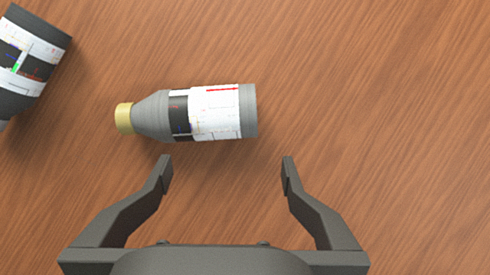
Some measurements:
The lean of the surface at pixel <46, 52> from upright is 18°.
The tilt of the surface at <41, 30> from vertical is 44°.
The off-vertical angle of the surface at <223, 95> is 60°.
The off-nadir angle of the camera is 2°.
